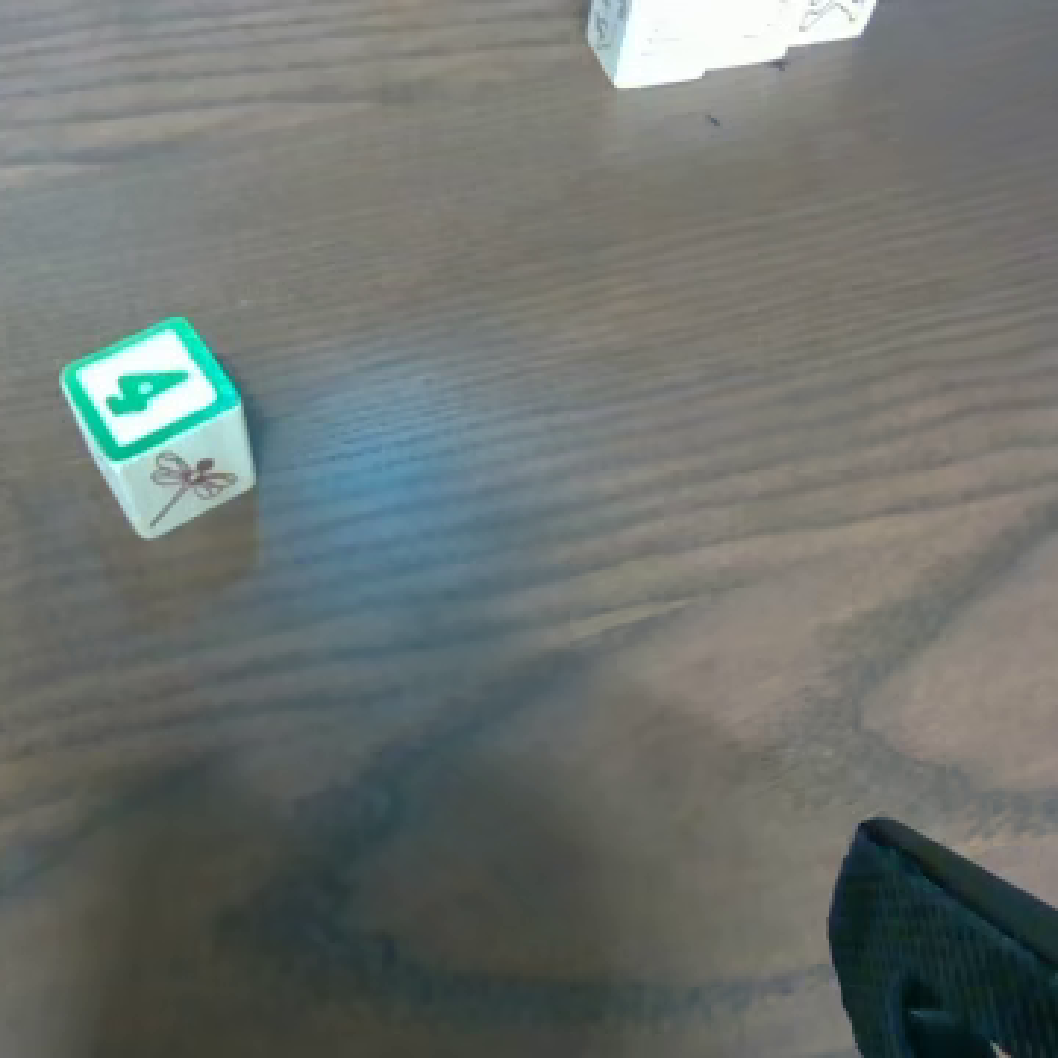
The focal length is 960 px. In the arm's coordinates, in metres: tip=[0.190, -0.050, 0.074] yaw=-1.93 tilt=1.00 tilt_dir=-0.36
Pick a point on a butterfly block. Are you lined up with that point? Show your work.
Butterfly block: at (151, 392)
Where the gripper would land, going straight down: (380, 973)
Gap right in the picture ≈ -0.048 m
Gap up in the picture ≈ 0.106 m
Picture right, in the arm's axes = (cos(yaw), sin(yaw)) = (cos(-1.93), sin(-1.93)) = (-0.352, -0.936)
Picture up, in the arm's axes = (-sin(yaw), cos(yaw)) = (0.936, -0.352)
Move = gap right × picture right + gap up × picture up = -0.048 × (-0.352, -0.936) + 0.106 × (0.936, -0.352) = (0.116, 0.008) m
Goal = tip + move = (0.190, -0.050) + (0.116, 0.008) = (0.306, -0.042) m
Distance to move = √(0.116² + 0.008²) = 0.116 m
Lined up (within 0.02 m)? 0.116 ≥ 0.02, so no
